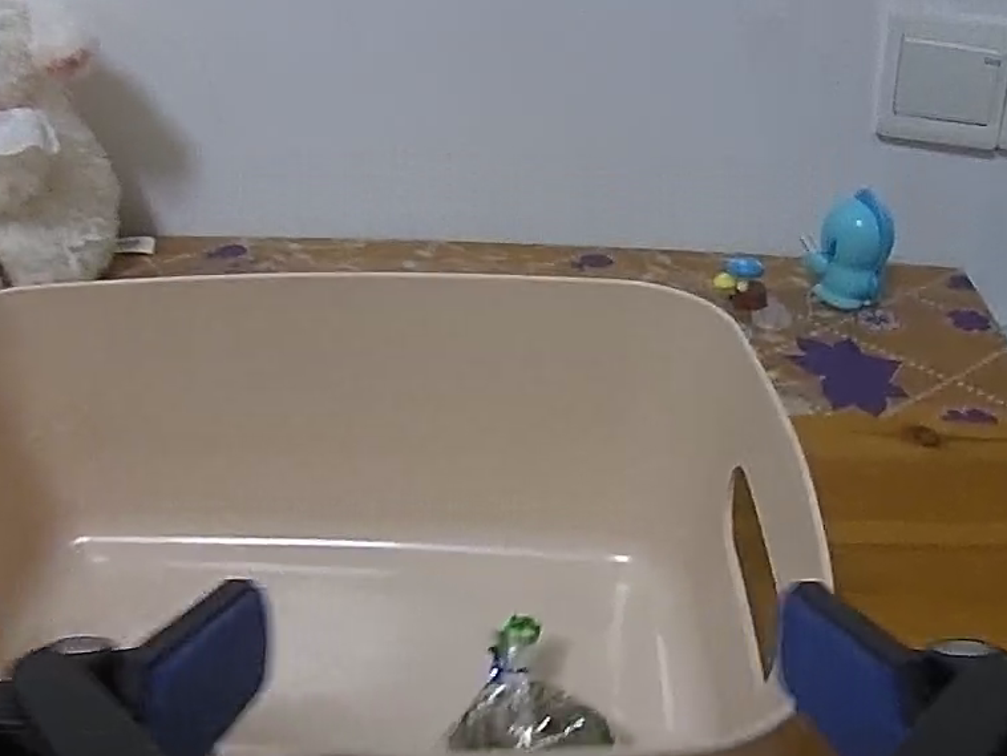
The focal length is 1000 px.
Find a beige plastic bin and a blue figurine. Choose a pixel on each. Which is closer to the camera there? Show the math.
Beige plastic bin: at (421, 457), depth ~ 38.0 cm
Blue figurine: at (857, 247), depth ~ 56.7 cm
Comparison: 38.0 < 56.7
Closer: beige plastic bin
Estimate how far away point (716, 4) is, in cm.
58.2
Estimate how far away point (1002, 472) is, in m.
0.445
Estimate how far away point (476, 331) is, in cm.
35.5
